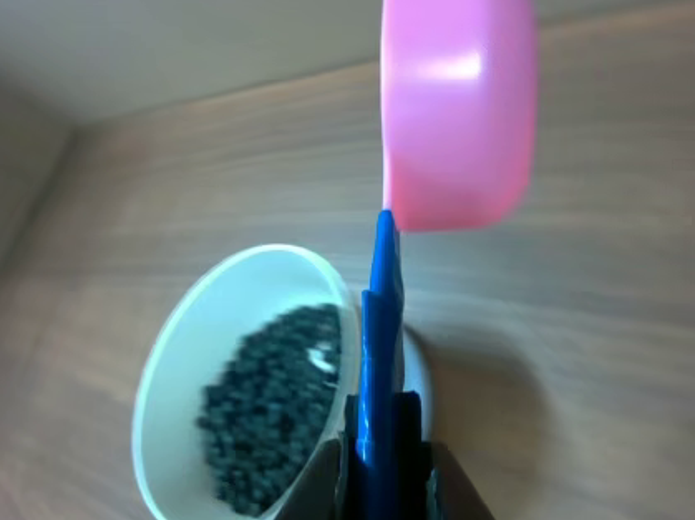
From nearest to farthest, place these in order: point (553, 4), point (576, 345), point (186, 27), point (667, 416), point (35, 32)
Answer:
point (667, 416)
point (576, 345)
point (553, 4)
point (186, 27)
point (35, 32)

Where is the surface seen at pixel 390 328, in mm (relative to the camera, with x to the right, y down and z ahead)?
(8, 12, 95)

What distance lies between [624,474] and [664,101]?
0.226 m

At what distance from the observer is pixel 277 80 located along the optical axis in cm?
62.1

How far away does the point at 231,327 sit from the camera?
0.379m

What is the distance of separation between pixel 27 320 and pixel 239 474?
0.569m

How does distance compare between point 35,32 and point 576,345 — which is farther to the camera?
point 35,32

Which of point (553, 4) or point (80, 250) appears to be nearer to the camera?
point (553, 4)

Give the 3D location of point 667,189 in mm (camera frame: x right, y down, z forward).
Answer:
(187, -41, 300)

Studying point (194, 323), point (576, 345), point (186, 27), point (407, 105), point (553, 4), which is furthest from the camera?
point (186, 27)

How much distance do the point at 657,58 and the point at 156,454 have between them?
1.335ft

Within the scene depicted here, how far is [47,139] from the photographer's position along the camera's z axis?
3.085 feet

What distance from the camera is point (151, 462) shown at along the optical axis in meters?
0.327

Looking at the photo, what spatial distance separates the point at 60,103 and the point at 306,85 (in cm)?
52.6

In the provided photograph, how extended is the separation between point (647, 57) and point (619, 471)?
0.265 meters

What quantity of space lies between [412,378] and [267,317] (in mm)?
113

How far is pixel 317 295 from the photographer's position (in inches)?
14.17

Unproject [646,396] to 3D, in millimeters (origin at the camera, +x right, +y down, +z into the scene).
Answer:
(154, 71, 264)

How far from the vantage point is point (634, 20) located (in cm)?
36.2

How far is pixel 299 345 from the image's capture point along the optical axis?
36.1 centimetres

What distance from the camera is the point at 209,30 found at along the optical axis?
0.583 meters

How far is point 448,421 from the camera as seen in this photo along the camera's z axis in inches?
12.81
